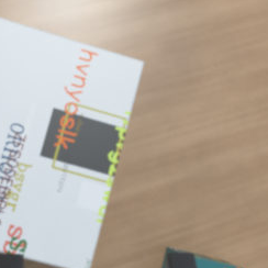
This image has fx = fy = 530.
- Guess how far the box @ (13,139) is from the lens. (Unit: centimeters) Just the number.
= 22.4
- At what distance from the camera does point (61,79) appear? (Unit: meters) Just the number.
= 0.230
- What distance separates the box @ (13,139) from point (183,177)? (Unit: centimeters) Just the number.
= 8.8
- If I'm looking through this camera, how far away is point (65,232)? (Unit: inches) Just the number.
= 8.9
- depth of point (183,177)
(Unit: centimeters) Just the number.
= 26.4
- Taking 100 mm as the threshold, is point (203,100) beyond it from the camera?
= yes
